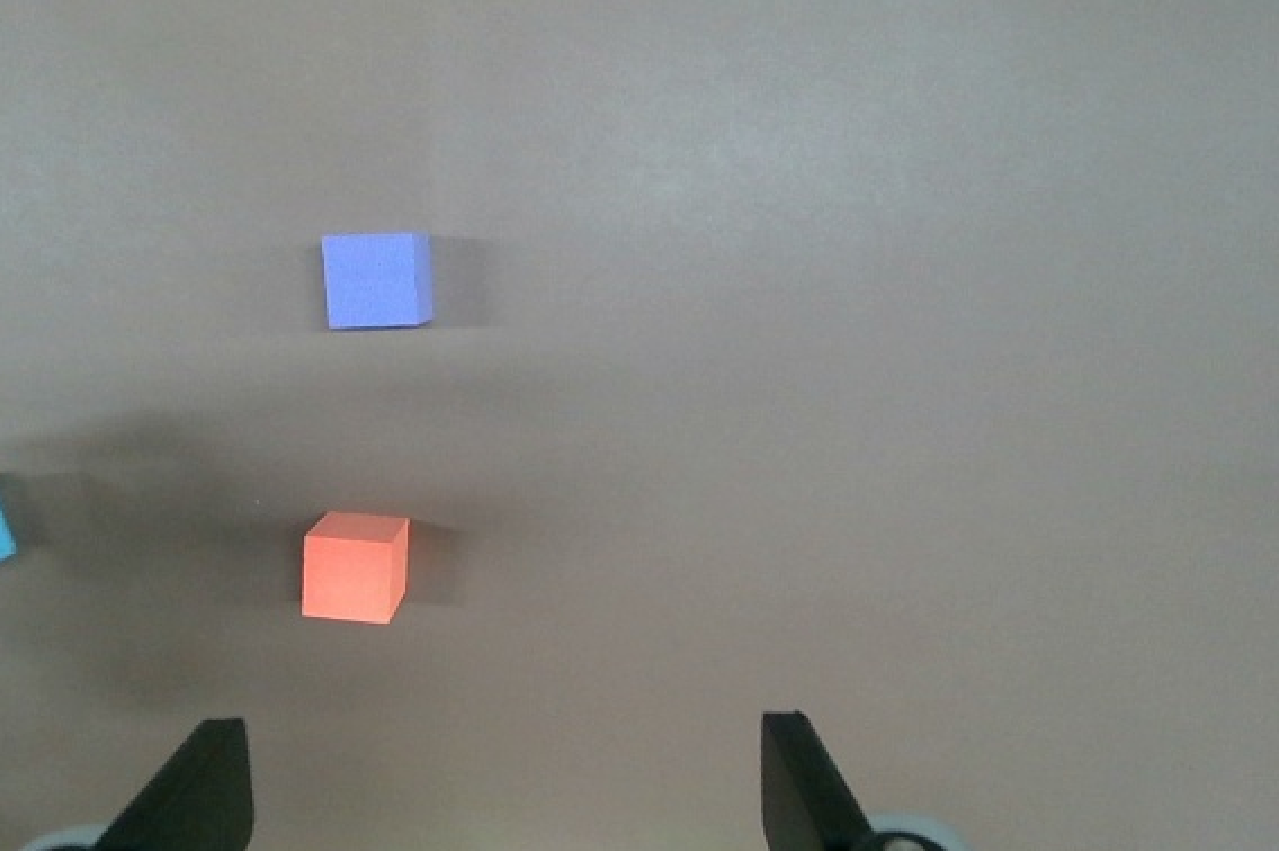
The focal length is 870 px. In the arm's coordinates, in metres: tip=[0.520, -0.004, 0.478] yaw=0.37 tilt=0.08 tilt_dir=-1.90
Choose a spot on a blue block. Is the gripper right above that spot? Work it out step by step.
Blue block: at (374, 273)
Going straight down, the gripper lands at: (576, 380)
Offset right in the picture: about -0.128 m
Offset up in the picture: about 0.079 m
Picture right, in the arm's axes = (cos(yaw), sin(yaw)) = (cos(0.37), sin(0.37)) = (0.932, 0.362)
Picture up, in the arm's axes = (-sin(yaw), cos(yaw)) = (-0.362, 0.932)
Move = offset right * picture right + offset up * picture up = -0.128 * (0.932, 0.362) + 0.079 * (-0.362, 0.932) = (-0.148, 0.027) m
Goal = tip + move = (0.520, -0.004) + (-0.148, 0.027) = (0.372, 0.023) m
Distance to move = sqrt((-0.148)^2 + 0.027^2) = 0.150 m
Lined up (within 0.02 m)? 0.150 >= 0.02, so no
